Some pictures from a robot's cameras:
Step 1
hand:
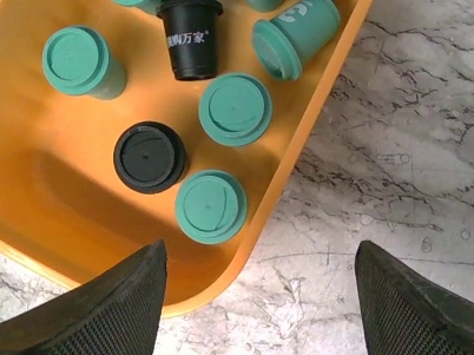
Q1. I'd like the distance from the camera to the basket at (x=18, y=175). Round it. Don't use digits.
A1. Twenty-seven centimetres

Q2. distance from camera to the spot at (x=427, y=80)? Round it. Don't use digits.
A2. Twenty-six centimetres

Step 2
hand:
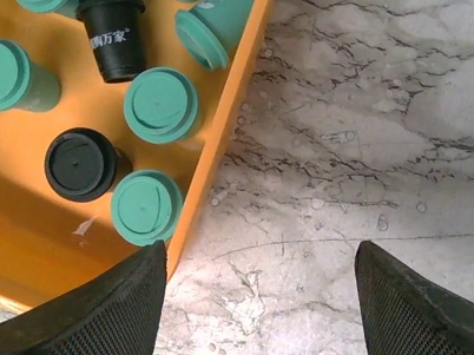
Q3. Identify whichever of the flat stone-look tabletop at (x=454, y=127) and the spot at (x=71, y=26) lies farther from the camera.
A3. The spot at (x=71, y=26)

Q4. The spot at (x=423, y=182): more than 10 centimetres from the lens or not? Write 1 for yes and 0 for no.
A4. 1

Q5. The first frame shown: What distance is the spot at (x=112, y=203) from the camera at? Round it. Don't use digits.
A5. Twenty-eight centimetres

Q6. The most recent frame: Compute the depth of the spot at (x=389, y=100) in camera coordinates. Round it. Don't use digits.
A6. Twenty-five centimetres

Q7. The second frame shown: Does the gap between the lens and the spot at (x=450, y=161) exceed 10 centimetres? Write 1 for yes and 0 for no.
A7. 1

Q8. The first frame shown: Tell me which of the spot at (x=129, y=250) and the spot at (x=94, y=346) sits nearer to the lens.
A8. The spot at (x=94, y=346)

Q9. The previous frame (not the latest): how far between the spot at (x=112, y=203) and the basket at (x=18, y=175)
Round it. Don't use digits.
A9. Five centimetres

